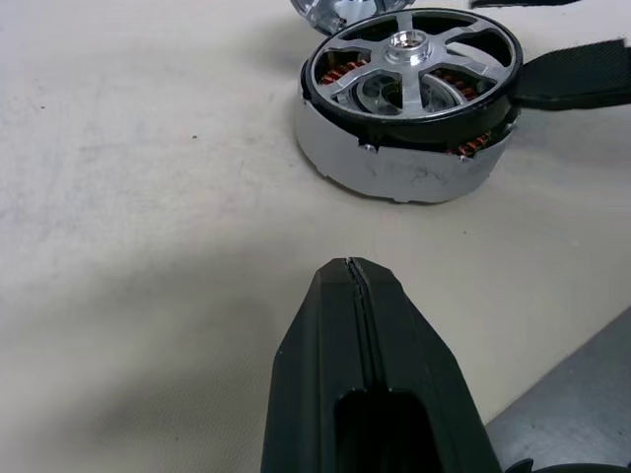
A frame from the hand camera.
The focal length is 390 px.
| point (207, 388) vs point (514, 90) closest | point (207, 388) |
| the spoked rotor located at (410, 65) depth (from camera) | 6.0 inches |
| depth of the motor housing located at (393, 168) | 5.6 inches |
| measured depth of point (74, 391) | 4.2 inches |
